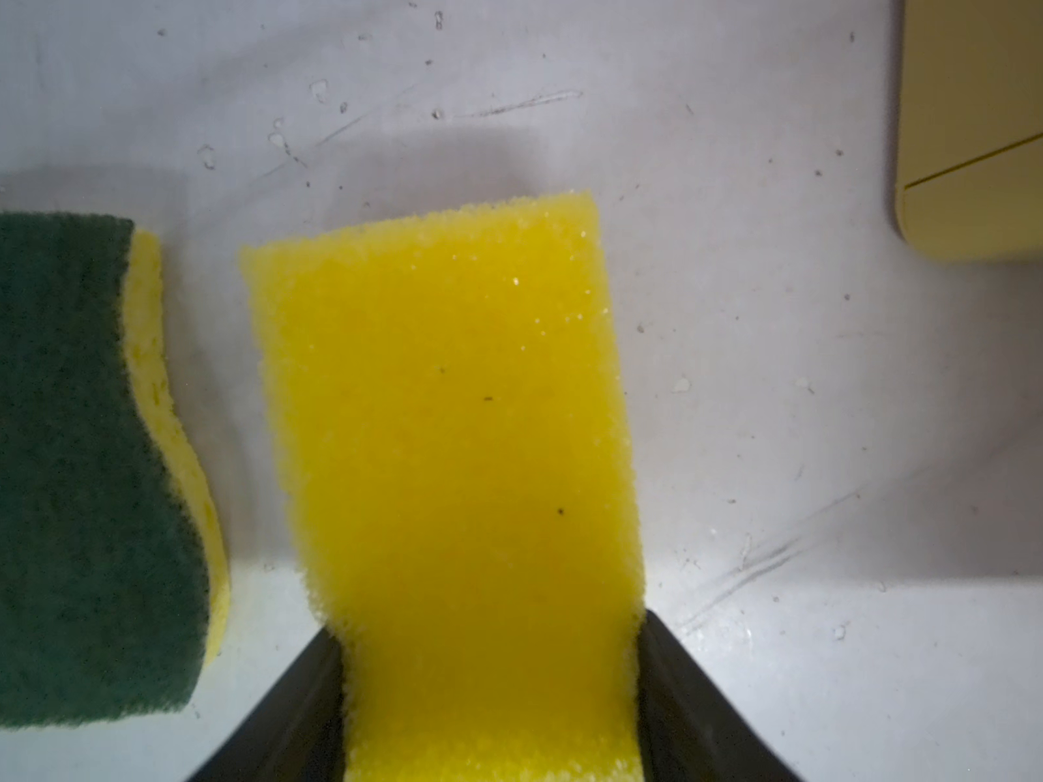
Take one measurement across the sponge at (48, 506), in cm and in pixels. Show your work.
Real size ≈ 11.2 cm
Edges: (9, 214), (78, 723)
Apparent size = √((78 − 9)² + (723 − 214)²) = 514 px
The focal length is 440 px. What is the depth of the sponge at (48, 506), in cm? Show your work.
Depth = focal length × real size ÷ apparent size = 440 × 11.2 ÷ 514 = 9.6 cm
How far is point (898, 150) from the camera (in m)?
0.115
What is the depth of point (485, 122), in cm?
11.5
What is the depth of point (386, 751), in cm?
8.2
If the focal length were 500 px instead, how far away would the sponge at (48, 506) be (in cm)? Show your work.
Depth = focal length × real size ÷ apparent size = 500 × 11.2 ÷ 514 = 10.9 cm
